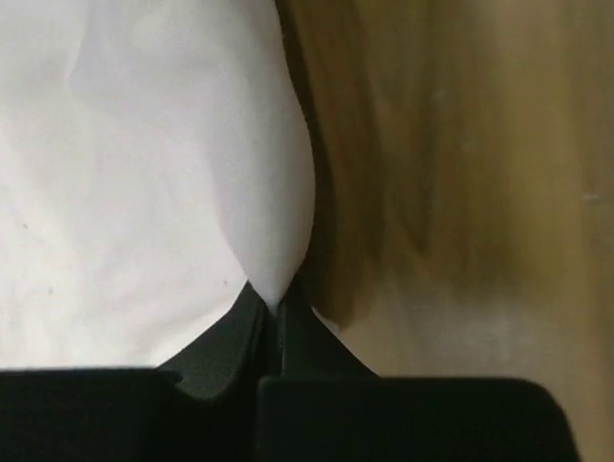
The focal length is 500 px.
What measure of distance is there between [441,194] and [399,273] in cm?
2.9

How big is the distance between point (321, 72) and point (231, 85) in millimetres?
31

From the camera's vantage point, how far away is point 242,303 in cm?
11.5

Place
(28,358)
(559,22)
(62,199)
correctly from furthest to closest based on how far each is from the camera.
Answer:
(28,358), (62,199), (559,22)

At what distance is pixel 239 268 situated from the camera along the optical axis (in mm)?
157

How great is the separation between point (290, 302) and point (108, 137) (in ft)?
0.301

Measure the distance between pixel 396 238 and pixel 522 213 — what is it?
0.119 ft

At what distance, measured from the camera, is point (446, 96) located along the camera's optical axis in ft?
0.441

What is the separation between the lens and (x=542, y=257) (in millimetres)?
138

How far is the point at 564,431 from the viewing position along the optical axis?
0.032 metres

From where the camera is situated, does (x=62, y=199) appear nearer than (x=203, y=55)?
No

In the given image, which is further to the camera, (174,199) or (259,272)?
(174,199)

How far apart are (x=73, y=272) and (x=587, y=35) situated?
18.4 cm

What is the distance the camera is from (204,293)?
0.167 meters

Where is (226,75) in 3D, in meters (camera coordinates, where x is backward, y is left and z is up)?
(-0.129, 0.021, 0.041)

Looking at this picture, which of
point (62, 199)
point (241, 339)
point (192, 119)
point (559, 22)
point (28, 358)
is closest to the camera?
point (241, 339)

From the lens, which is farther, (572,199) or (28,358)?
(28,358)

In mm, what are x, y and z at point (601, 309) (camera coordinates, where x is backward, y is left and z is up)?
(-136, -80, -21)

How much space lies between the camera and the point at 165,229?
6.49 inches

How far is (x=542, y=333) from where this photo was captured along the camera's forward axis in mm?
145

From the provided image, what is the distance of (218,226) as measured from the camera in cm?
15.1

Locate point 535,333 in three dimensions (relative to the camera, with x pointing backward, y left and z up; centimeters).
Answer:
(-14.6, -6.6, -2.9)

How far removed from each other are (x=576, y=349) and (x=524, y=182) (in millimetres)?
51
